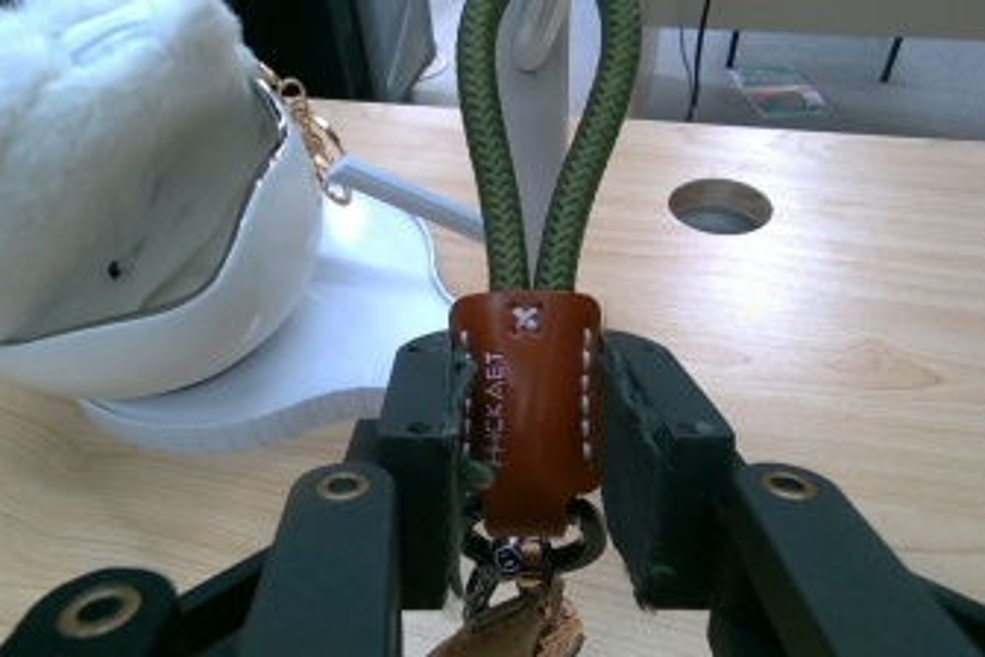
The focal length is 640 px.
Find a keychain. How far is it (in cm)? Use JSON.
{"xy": [526, 329], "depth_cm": 9.8}
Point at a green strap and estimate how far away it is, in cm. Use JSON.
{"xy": [596, 136], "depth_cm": 10.5}
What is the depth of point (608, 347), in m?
0.101
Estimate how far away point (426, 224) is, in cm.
32.3
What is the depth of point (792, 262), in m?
0.284
